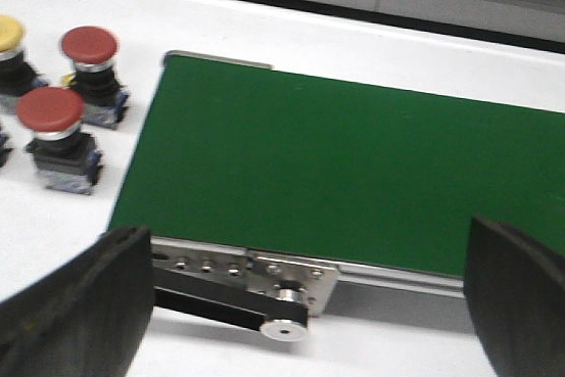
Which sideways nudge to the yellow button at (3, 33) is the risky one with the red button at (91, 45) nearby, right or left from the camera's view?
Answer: Right
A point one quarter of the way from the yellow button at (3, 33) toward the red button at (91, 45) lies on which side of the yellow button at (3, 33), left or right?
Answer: Right
